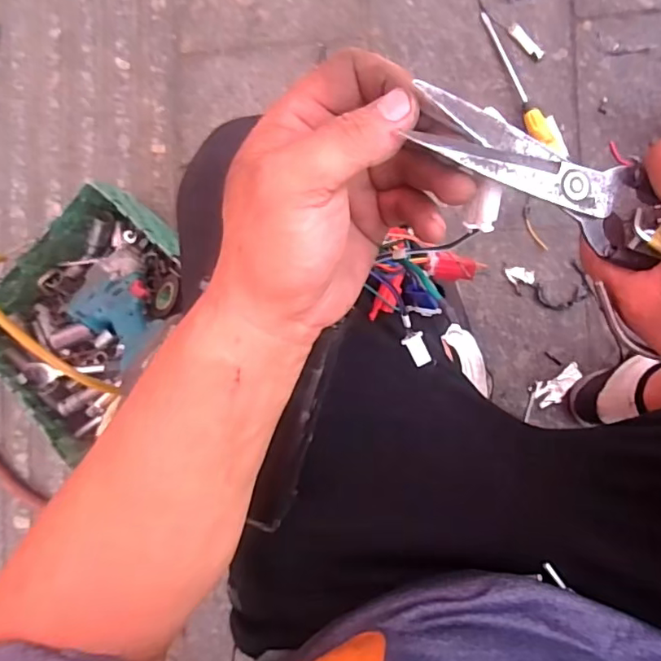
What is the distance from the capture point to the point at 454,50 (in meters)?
0.769

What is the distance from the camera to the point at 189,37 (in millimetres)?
877

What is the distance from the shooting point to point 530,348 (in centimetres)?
75.8

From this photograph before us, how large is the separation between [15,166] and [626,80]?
0.972 meters

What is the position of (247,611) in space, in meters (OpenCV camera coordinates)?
(-0.057, 0.214, 0.459)

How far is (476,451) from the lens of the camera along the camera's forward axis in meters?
0.379

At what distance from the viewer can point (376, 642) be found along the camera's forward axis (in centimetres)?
33.4

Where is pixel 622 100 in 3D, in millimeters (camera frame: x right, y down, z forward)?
(426, -335, 713)

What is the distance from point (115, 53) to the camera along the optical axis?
2.987ft

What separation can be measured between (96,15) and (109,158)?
240 mm

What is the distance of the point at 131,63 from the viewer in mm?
904

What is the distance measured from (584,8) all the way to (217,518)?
0.826 metres

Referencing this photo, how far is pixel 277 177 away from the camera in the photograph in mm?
216

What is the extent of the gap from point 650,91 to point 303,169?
2.403 feet

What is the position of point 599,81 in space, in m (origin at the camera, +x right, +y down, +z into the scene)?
(0.395, -0.364, 0.719)

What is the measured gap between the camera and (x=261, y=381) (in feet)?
0.915
